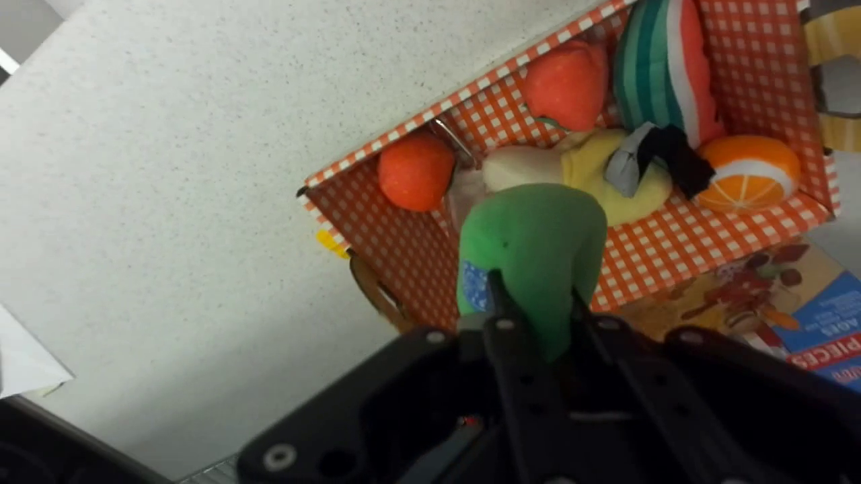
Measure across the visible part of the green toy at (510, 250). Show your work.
Real size ≈ 5.0 cm
Edges: (462, 228), (594, 290)
Size in pixels = √((594 - 462)² + (290 - 228)²) = 146 px
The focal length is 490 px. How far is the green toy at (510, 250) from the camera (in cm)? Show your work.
Depth = focal length × real size / size in pixels = 490 × 5.0 / 146 = 16.8 cm
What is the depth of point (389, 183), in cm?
32.1
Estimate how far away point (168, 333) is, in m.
0.470
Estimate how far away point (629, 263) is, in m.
0.334
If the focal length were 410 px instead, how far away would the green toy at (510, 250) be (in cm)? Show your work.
Depth = focal length × real size / size in pixels = 410 × 5.0 / 146 = 14.0 cm
